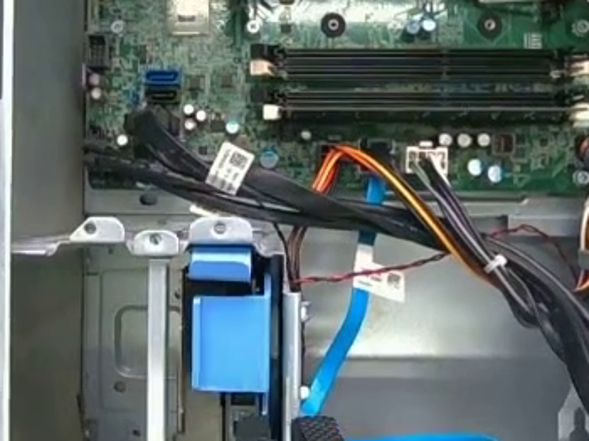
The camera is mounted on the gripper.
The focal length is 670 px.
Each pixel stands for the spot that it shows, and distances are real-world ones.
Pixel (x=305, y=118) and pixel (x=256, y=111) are 24 mm apart.
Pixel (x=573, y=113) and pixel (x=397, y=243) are 98 mm apart.
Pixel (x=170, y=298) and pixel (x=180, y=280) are 6 mm apart.
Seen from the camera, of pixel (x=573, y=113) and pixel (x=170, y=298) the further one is pixel (x=573, y=113).
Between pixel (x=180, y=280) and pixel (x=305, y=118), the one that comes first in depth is pixel (x=180, y=280).
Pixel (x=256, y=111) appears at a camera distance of 319 mm.
